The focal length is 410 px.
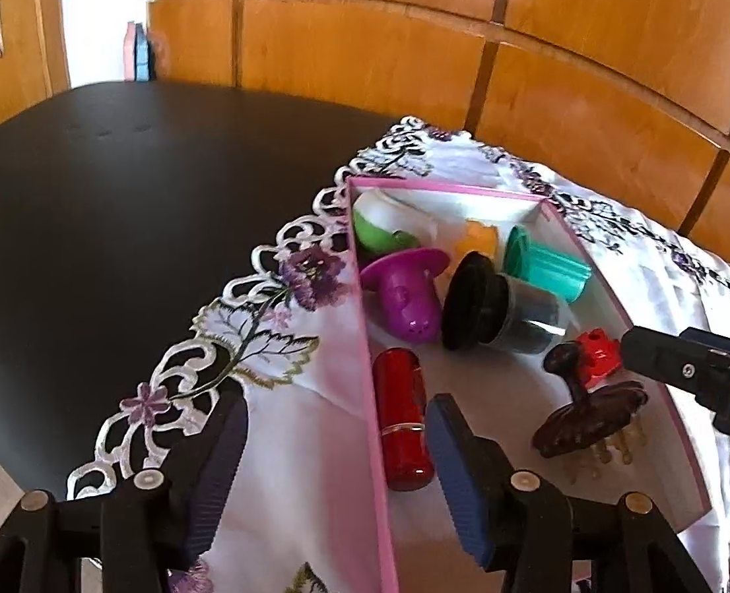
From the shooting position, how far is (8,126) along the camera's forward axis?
442mm

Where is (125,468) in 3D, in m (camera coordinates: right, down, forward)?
(-0.114, 0.084, 0.158)

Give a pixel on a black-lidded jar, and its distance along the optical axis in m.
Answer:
(496,312), 0.209 m

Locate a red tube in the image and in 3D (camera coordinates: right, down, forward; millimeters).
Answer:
[402,424], at (17, 57, 174)

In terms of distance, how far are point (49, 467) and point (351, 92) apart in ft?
1.902

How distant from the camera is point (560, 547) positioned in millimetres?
57

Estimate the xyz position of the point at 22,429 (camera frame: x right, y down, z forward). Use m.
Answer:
(-0.190, 0.076, 0.157)

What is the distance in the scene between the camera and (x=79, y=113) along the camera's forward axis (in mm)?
471

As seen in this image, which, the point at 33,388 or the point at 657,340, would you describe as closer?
the point at 657,340

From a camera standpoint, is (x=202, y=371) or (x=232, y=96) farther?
(x=232, y=96)

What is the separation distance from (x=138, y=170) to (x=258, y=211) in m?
0.159

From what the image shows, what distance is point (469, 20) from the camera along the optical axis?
430mm

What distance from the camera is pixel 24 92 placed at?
1067 mm

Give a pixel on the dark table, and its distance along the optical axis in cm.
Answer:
[87, 223], 28.7 cm

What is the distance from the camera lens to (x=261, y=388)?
0.675 ft

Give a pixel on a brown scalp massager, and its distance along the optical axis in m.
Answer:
(585, 417), 0.165 m

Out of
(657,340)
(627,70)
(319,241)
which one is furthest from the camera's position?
(627,70)

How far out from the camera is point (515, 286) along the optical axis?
21.6 cm

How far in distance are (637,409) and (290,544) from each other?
6.72 inches

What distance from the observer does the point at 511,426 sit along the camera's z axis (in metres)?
0.205

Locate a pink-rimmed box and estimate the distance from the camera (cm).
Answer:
[367,401], 17.9 cm

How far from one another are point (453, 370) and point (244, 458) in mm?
124
